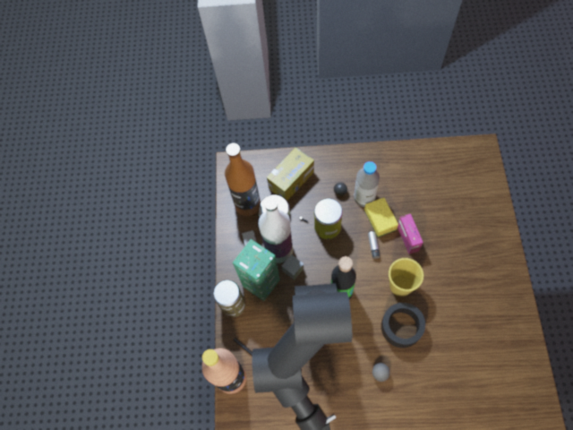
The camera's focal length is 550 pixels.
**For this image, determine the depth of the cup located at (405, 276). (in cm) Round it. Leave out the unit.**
146

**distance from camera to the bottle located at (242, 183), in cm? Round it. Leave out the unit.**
138

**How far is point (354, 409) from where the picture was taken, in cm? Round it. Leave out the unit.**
134

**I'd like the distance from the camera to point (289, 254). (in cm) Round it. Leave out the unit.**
148

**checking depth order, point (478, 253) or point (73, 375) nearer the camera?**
point (478, 253)

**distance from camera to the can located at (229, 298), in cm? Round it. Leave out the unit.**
134

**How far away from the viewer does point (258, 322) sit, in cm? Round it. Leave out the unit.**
143

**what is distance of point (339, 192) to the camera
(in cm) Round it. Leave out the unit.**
154

